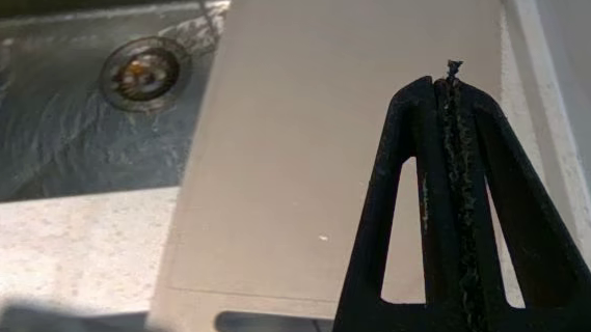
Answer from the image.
<question>Placing a thin print of this photo face down on a lightbox and looking down through the paper, which side would the sink drain appear on: left or right?</question>
<answer>right</answer>
<question>If you had to point to where the sink drain is, would you point left or right of centre?</question>
<answer>left</answer>
